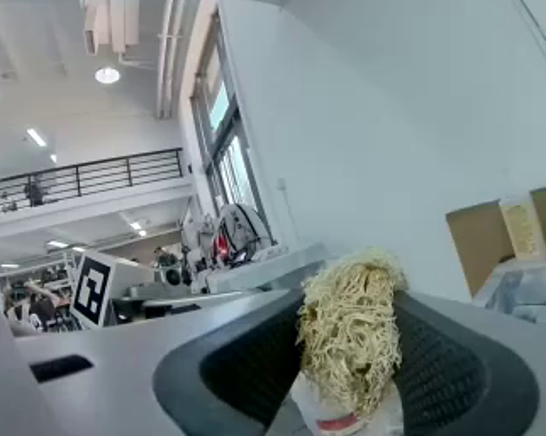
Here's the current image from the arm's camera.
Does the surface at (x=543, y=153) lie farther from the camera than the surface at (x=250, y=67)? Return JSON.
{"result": false}
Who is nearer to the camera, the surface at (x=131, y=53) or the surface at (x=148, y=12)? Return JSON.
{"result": "surface at (x=148, y=12)"}
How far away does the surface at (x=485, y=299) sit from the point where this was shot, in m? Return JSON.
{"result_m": 0.53}
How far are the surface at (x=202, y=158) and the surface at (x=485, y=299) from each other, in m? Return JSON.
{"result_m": 6.58}
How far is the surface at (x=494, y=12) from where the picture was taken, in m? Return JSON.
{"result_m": 0.45}
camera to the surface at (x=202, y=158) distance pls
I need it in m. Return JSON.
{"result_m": 6.45}
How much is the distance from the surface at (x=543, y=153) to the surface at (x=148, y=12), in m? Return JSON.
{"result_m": 6.06}
